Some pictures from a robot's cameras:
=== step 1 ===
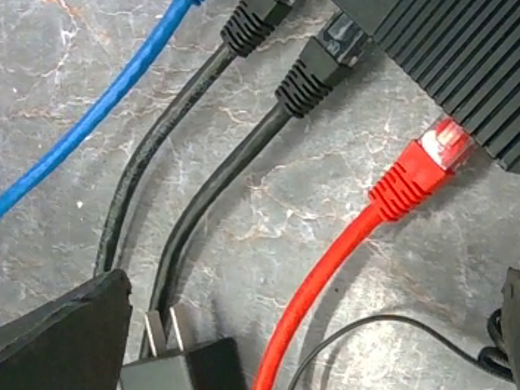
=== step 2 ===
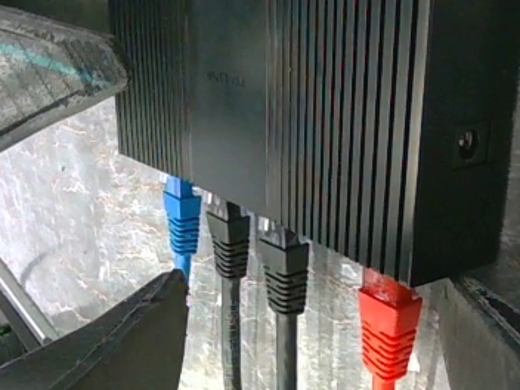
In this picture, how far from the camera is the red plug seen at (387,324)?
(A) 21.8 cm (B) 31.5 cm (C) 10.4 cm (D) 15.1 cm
D
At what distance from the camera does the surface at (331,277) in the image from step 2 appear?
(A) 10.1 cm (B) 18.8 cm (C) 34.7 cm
B
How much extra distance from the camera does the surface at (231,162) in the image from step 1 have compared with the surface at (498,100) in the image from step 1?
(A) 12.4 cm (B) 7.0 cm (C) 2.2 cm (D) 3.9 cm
B
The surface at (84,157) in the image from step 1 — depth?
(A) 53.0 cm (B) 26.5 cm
B
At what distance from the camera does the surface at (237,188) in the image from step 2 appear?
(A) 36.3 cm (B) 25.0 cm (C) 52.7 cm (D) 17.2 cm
D
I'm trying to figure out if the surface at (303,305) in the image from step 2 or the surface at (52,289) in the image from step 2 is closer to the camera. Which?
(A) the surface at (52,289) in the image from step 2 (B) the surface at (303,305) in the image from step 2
B
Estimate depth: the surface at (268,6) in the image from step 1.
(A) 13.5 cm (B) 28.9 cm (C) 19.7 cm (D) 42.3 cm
C
